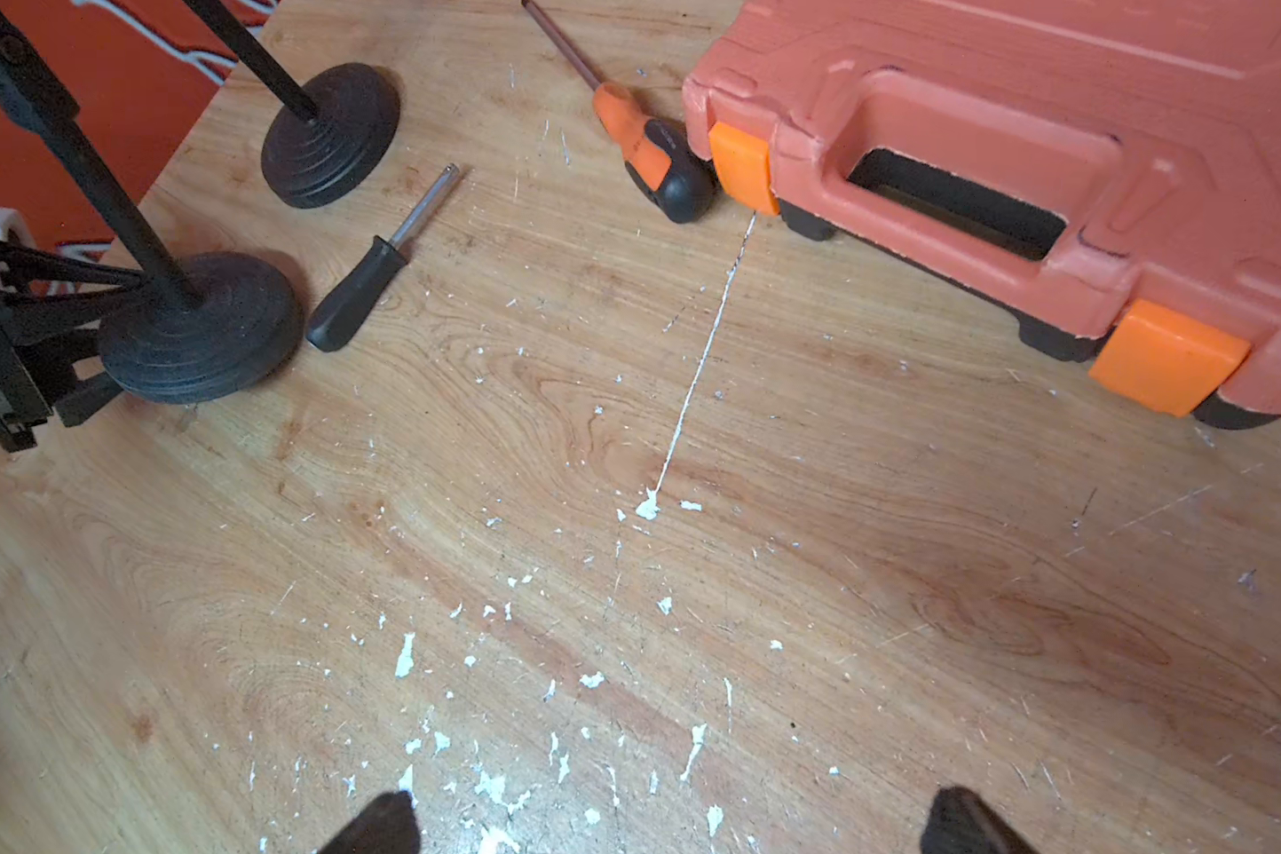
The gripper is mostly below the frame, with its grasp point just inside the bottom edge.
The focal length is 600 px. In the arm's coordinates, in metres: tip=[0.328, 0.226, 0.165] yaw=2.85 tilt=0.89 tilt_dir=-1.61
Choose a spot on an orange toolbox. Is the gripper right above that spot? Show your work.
Orange toolbox: at (1187, 158)
Going straight down, the gripper lands at: (796, 778)
Gap right in the picture: about 0.149 m
Gap up in the picture: about 0.181 m
Picture right, in the arm's axes = (cos(yaw), sin(yaw)) = (cos(2.85), sin(2.85)) = (-0.958, 0.287)
Picture up, in the arm's axes = (-sin(yaw), cos(yaw)) = (-0.287, -0.958)
Move = gap right * picture right + gap up * picture up = 0.149 * (-0.958, 0.287) + 0.181 * (-0.287, -0.958) = (-0.195, -0.131) m
Target = tip + move = (0.328, 0.226) + (-0.195, -0.131) = (0.133, 0.095) m
Length of the move = sqrt((-0.195)^2 + (-0.131)^2) = 0.235 m
Lined up (within 0.02 m)? 0.235 >= 0.02, so no
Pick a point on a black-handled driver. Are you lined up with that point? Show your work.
Black-handled driver: at (352, 299)
Going straight down, the gripper lands at: (796, 778)
Gap right in the picture: about -0.255 m
Gap up in the picture: about 0.251 m
Picture right, in the arm's axes = (cos(yaw), sin(yaw)) = (cos(2.85), sin(2.85)) = (-0.958, 0.287)
Picture up, in the arm's axes = (-sin(yaw), cos(yaw)) = (-0.287, -0.958)
Move = gap right * picture right + gap up * picture up = -0.255 * (-0.958, 0.287) + 0.251 * (-0.287, -0.958) = (0.172, -0.314) m
Target = tip + move = (0.328, 0.226) + (0.172, -0.314) = (0.500, -0.088) m
Length of the move = sqrt(0.172^2 + (-0.314)^2) = 0.358 m
Lined up (within 0.02 m)? 0.358 >= 0.02, so no
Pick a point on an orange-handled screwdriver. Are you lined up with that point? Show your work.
Orange-handled screwdriver: at (672, 177)
Going straight down, the gripper lands at: (796, 778)
Gap right in the picture: about -0.038 m
Gap up in the picture: about 0.257 m
Picture right, in the arm's axes = (cos(yaw), sin(yaw)) = (cos(2.85), sin(2.85)) = (-0.958, 0.287)
Picture up, in the arm's axes = (-sin(yaw), cos(yaw)) = (-0.287, -0.958)
Move = gap right * picture right + gap up * picture up = -0.038 * (-0.958, 0.287) + 0.257 * (-0.287, -0.958) = (-0.037, -0.257) m
Target = tip + move = (0.328, 0.226) + (-0.037, -0.257) = (0.291, -0.031) m
Length of the move = sqrt((-0.037)^2 + (-0.257)^2) = 0.260 m
Lined up (within 0.02 m)? 0.260 >= 0.02, so no
